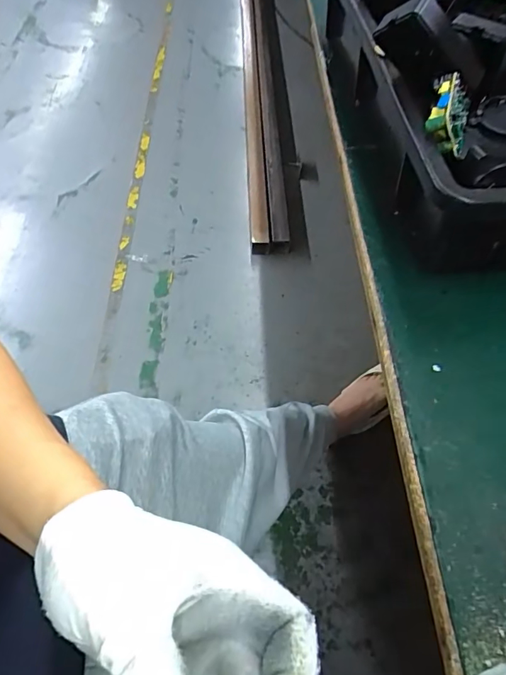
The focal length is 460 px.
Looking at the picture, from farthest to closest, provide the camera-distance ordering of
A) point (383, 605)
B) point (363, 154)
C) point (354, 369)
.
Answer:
point (354, 369)
point (383, 605)
point (363, 154)

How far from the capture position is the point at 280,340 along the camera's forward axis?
1.151 meters

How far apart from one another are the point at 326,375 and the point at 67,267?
75.3 cm

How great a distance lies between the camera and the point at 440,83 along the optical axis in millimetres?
304

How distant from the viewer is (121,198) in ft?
4.614

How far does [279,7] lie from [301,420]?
1.589m

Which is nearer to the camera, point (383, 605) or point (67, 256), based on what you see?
point (383, 605)

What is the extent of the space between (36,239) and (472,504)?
1.381 metres

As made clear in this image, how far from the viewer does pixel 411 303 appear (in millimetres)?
316

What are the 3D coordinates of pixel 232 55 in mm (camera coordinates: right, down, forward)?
(-84, -1166, 1914)

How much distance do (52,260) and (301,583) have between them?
1015mm

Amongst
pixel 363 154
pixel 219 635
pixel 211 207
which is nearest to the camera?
pixel 219 635

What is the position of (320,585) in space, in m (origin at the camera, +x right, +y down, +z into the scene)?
(0.124, 0.460, 0.860)

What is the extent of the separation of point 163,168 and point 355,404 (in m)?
1.009

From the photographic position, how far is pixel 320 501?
942 millimetres

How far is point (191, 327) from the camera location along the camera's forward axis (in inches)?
45.91

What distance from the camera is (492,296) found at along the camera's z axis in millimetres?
323

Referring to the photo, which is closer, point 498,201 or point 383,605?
point 498,201

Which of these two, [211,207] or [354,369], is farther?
[211,207]

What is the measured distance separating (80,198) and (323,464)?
42.33 inches

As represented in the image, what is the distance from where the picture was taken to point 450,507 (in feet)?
0.788

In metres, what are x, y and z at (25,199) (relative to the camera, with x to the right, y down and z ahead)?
(-0.694, -0.419, 1.413)

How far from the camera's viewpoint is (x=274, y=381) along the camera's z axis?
1088mm
